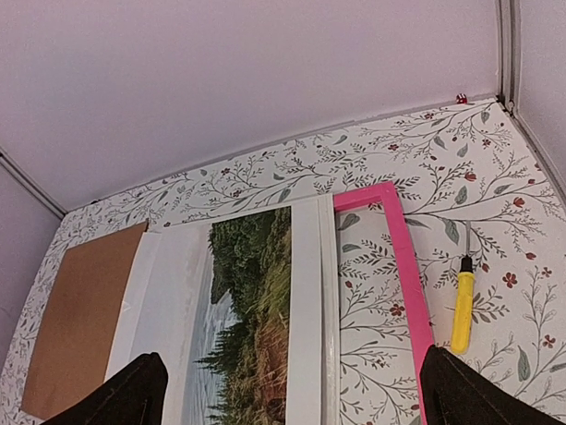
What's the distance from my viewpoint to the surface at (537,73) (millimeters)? Depth: 329 mm.
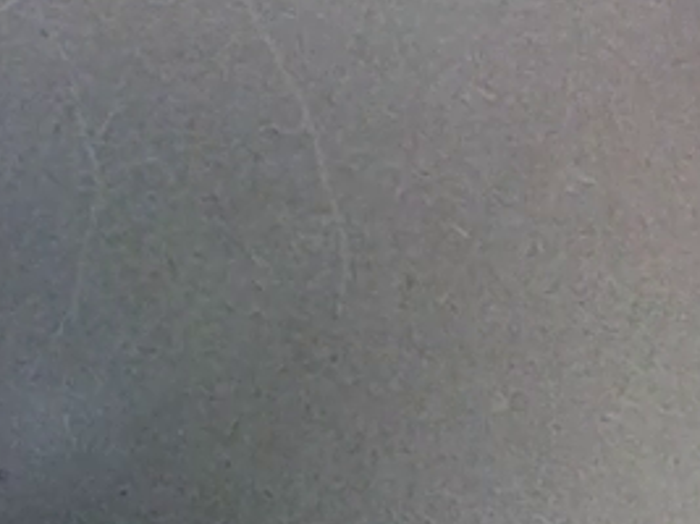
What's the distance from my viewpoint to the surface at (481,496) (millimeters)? Depth: 175 mm.
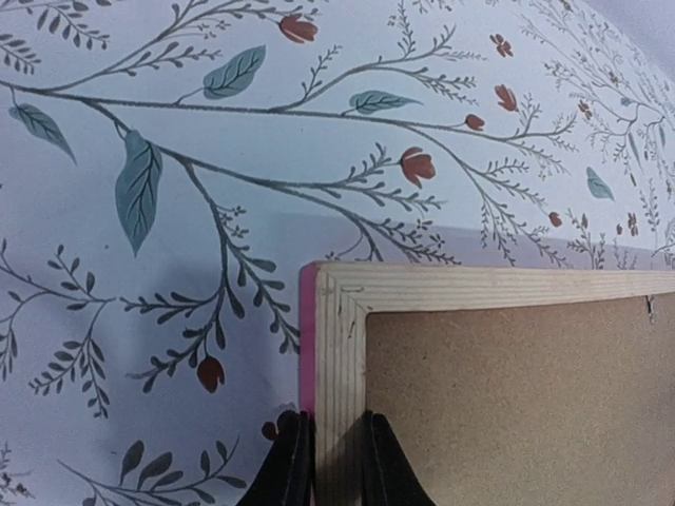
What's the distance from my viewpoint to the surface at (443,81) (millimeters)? Depth: 144 mm.
